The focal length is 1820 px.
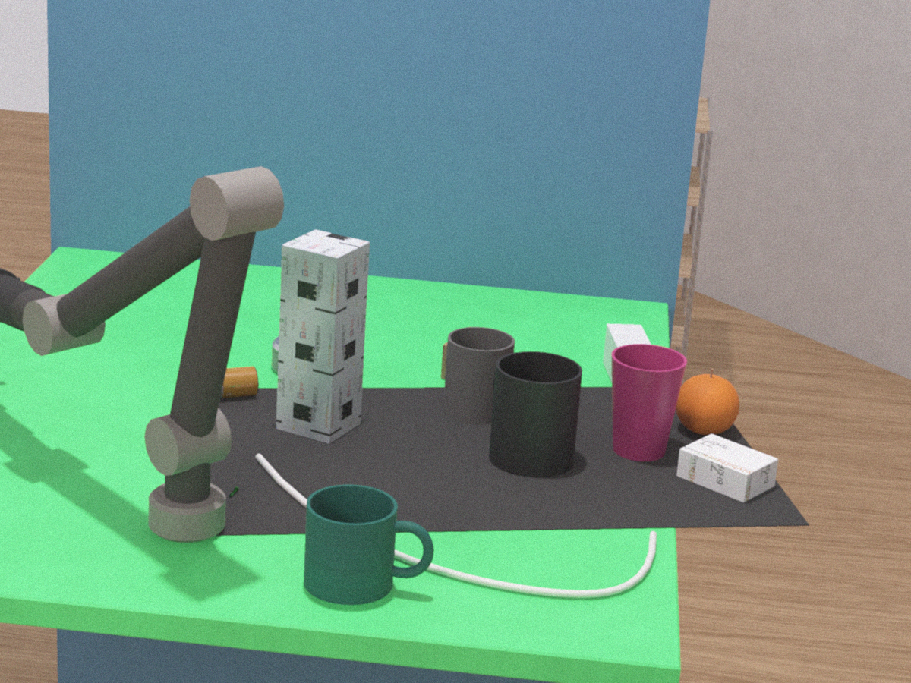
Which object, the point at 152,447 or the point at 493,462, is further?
the point at 493,462

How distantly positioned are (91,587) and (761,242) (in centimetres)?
356.0

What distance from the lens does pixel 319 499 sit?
1651 mm

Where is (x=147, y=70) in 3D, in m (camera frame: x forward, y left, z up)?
(2.390, 0.405, 0.356)

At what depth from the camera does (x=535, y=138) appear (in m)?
2.371

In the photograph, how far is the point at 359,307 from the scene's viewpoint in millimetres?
1927

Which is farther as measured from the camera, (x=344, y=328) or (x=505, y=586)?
(x=344, y=328)

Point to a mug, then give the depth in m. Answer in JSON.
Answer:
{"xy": [534, 413], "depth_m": 1.864}

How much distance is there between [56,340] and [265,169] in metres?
0.325

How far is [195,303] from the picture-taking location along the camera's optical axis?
5.285ft

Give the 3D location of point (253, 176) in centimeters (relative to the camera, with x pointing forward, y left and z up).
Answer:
(156.1, 17.3, 14.2)

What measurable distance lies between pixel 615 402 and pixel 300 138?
0.683 meters

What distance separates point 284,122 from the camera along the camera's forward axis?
2396 mm

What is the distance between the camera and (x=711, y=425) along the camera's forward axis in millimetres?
1994

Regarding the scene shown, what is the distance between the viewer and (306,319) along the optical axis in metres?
1.901

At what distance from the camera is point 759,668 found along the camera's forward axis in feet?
10.663

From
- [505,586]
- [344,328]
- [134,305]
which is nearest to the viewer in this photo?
[505,586]

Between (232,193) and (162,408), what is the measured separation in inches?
20.45
